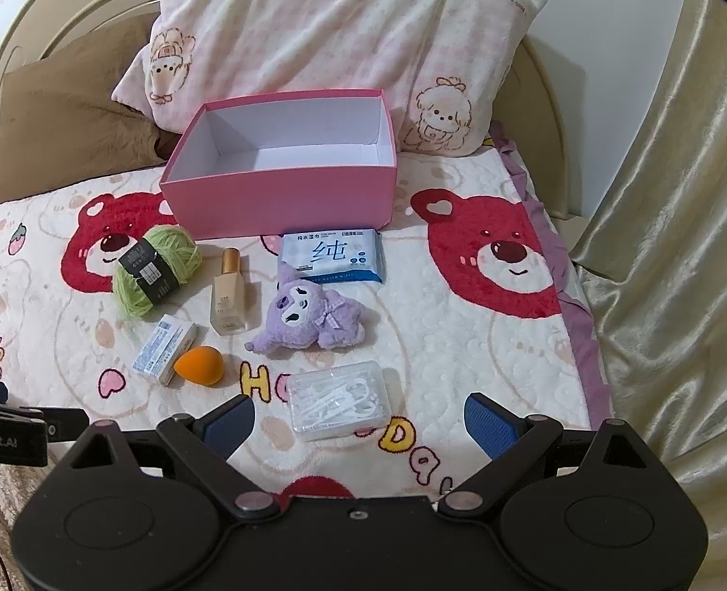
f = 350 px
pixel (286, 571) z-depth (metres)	0.039
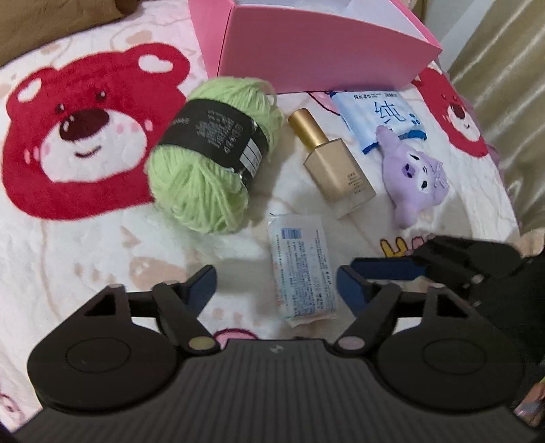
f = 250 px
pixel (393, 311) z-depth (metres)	0.078
